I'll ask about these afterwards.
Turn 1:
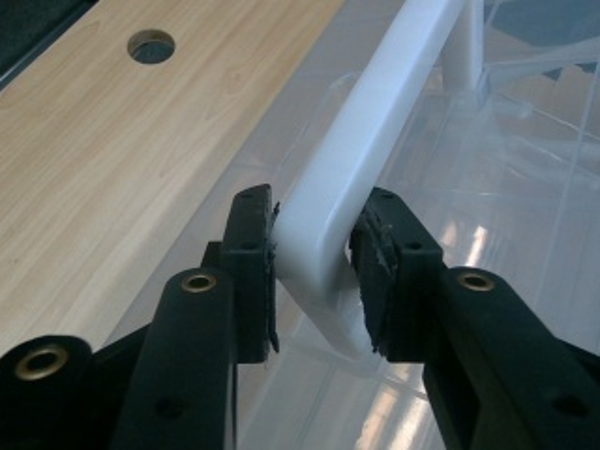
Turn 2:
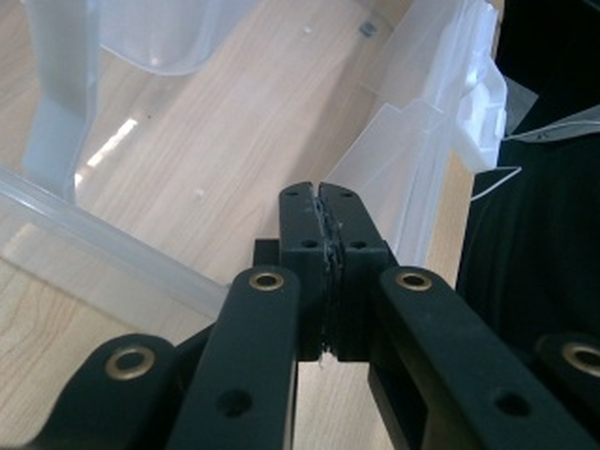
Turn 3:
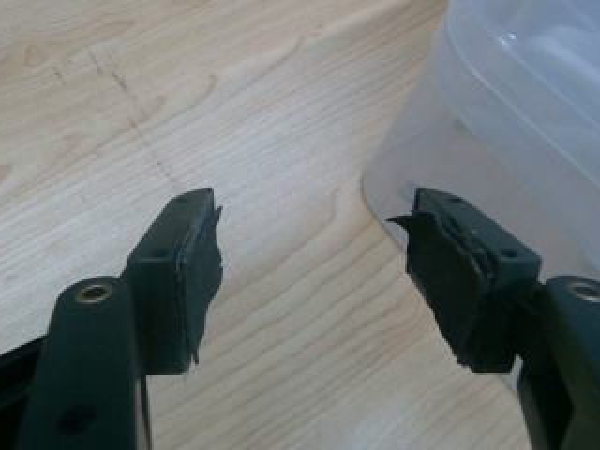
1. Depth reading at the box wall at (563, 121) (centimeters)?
Roughly 11.7 centimetres.
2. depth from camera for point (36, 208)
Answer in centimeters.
Roughly 18.4 centimetres.
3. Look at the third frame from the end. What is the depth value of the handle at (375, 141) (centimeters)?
Roughly 10.6 centimetres.
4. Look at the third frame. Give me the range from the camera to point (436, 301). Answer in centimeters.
Roughly 9.5 centimetres.
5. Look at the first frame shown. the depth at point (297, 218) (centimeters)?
Roughly 9.8 centimetres.
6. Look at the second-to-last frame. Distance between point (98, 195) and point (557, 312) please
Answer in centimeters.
Roughly 27.0 centimetres.
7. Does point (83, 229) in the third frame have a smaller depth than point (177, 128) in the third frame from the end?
Yep.
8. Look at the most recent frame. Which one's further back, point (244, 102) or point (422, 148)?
Point (244, 102).
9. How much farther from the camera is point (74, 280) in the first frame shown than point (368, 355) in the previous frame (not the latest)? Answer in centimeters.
23.2 centimetres.
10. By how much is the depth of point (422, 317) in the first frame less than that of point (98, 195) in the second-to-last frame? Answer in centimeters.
10.7 centimetres.
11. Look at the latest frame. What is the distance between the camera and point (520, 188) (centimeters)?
Roughly 13.7 centimetres.
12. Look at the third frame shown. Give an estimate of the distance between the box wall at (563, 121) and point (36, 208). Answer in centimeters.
Roughly 21.0 centimetres.
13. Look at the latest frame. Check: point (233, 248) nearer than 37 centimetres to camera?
Yep.
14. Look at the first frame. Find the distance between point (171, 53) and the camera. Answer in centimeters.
Roughly 42.5 centimetres.
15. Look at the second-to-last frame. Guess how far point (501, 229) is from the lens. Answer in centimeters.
Roughly 30.4 centimetres.
